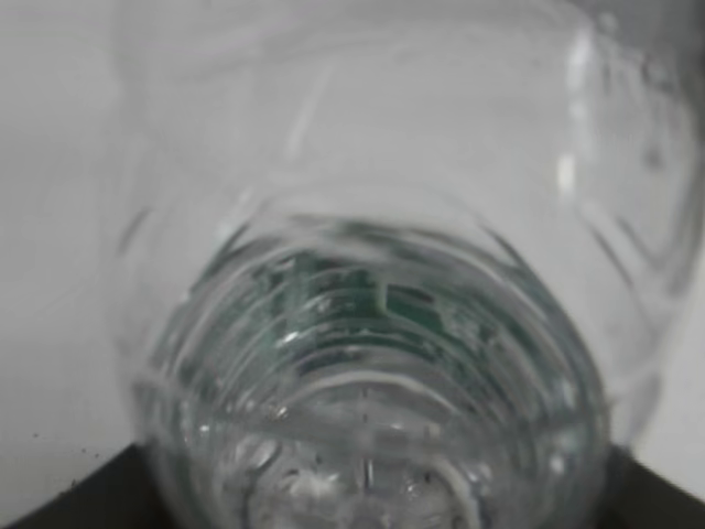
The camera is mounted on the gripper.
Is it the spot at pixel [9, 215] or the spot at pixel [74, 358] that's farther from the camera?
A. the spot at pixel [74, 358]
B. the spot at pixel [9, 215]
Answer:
B.
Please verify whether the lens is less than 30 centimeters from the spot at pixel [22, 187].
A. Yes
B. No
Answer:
A.
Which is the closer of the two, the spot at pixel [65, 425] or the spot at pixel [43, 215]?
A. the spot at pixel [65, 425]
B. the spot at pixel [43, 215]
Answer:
A.
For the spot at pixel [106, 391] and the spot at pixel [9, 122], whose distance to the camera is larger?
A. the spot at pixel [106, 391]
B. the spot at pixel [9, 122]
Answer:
B.
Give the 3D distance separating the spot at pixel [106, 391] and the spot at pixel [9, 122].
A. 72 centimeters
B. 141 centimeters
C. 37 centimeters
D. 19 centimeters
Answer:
D.
